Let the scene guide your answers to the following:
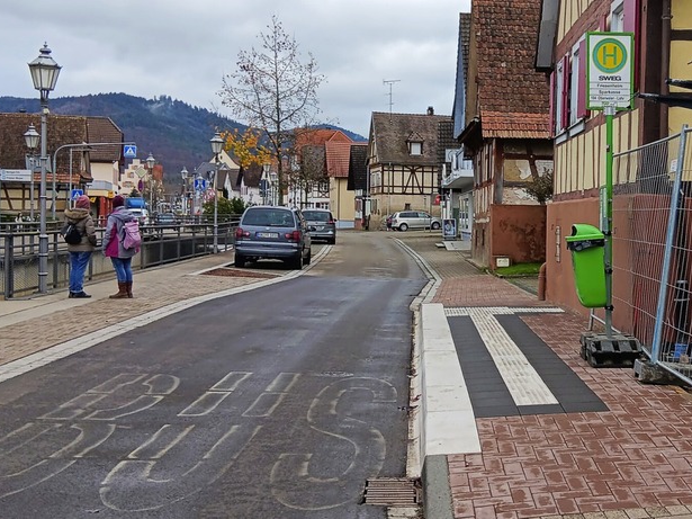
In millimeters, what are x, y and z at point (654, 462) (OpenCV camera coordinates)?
(1770, 1163, 5003)

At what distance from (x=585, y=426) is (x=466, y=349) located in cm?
346

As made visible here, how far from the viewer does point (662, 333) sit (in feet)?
23.2

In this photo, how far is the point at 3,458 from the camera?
18.5 feet

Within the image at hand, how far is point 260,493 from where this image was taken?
509 centimetres

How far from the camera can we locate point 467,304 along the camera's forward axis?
14585mm

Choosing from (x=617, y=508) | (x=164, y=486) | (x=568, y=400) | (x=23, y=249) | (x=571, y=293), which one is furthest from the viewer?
(x=23, y=249)

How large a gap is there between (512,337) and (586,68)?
11.3 feet

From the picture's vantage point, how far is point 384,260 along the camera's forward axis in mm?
29109

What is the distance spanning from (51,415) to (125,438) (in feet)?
3.11

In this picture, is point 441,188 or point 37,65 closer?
point 37,65

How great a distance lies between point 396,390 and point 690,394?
2521mm

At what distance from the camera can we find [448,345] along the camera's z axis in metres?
9.62

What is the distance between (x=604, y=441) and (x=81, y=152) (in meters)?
64.3

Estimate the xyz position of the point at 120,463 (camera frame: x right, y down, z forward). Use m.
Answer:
(-1.45, 1.31, 5.60)

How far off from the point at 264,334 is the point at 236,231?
39.3 feet

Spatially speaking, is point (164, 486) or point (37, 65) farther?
point (37, 65)

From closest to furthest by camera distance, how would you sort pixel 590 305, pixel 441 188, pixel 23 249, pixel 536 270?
pixel 590 305
pixel 23 249
pixel 536 270
pixel 441 188

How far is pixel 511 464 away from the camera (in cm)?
509

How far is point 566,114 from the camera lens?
46.8ft

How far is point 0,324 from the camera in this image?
11.4 meters

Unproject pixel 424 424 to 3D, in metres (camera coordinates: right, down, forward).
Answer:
(0.56, 1.17, 6.17)

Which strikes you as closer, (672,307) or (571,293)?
(672,307)
